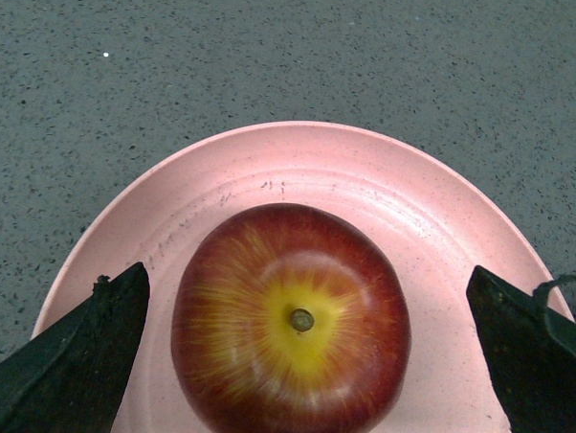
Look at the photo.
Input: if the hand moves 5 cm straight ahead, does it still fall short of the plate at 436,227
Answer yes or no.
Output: yes
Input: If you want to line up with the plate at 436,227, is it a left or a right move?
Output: right
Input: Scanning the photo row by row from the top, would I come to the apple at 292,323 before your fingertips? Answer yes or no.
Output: no
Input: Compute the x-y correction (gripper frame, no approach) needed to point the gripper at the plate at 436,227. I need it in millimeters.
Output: right 74, then down 36
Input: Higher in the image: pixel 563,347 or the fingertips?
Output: the fingertips
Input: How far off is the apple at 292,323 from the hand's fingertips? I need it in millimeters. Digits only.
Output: 13
